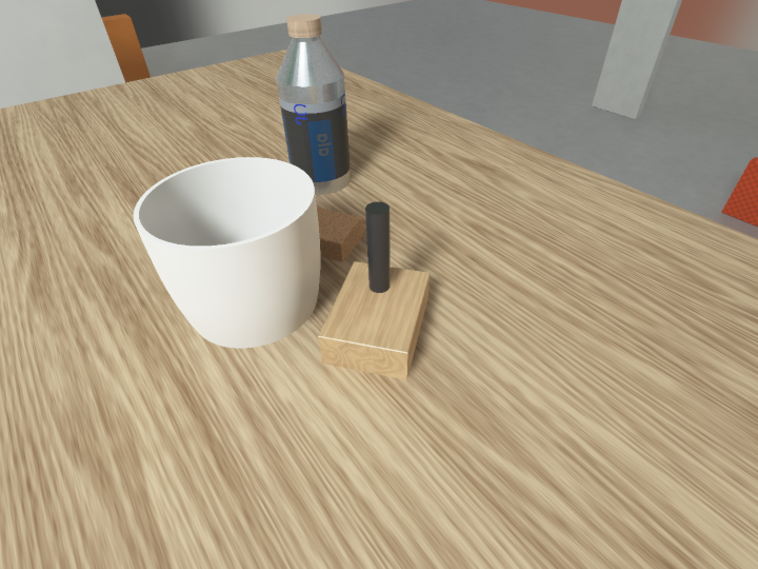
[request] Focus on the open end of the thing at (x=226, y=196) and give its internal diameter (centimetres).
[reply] approx. 11 centimeters
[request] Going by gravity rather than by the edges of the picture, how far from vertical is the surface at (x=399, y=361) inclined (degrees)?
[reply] approx. 0 deg
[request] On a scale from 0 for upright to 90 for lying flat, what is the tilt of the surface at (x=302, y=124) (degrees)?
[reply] approx. 0 deg
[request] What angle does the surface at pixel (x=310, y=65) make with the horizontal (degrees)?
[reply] approx. 58 deg
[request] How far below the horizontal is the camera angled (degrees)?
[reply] approx. 41 deg
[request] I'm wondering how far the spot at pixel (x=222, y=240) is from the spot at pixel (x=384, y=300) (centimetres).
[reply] approx. 15 centimeters
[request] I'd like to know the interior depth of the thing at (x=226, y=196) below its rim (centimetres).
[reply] approx. 9 centimeters
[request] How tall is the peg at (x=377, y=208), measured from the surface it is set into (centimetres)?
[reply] approx. 7 centimeters
